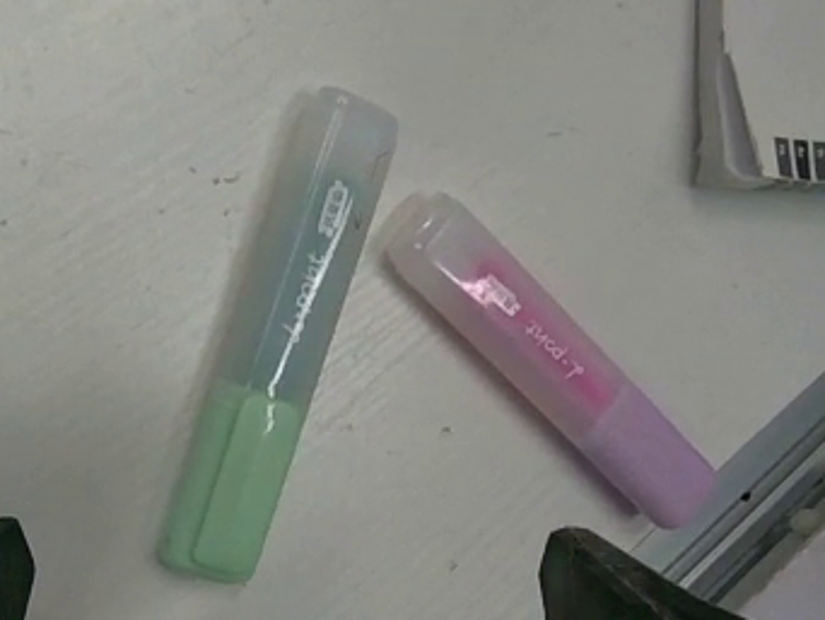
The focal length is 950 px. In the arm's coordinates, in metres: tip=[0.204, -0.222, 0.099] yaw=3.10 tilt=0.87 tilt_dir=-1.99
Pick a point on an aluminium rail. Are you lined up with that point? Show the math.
Aluminium rail: pixel (720, 529)
Spot straight below the gripper: (155, 482)
Error right in the image ≈ 0.181 m
Error up in the image ≈ -0.023 m
Image right, in the arm's axes = (cos(yaw), sin(yaw)) = (cos(3.10), sin(3.10)) = (-0.999, 0.042)
Image up, in the arm's axes = (-sin(yaw), cos(yaw)) = (-0.042, -0.999)
Move = error right × image right + error up × image up = 0.181 × (-0.999, 0.042) + (-0.023) × (-0.042, -0.999) = (-0.180, 0.031) m
Target = tip + move = (0.204, -0.222) + (-0.180, 0.031) = (0.024, -0.191) m
Distance to move = √((-0.180)² + 0.031²) = 0.183 m
Lined up (within 0.02 m)? 0.183 ≥ 0.02, so no
